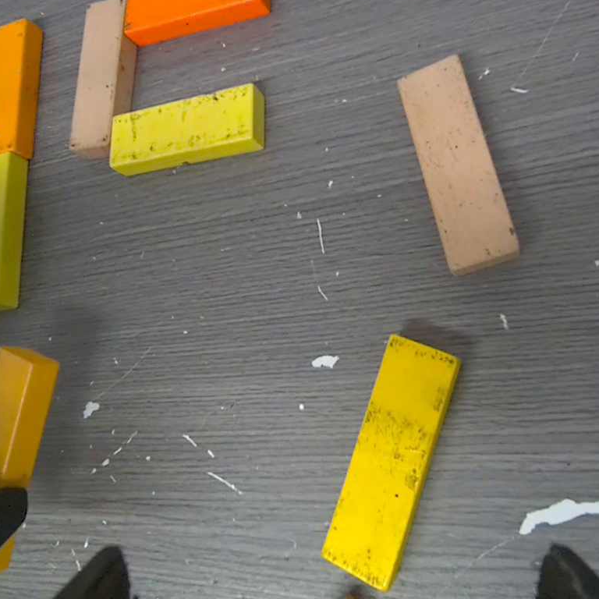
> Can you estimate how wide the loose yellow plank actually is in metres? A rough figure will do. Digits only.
0.03
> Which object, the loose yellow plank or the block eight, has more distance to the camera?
block eight
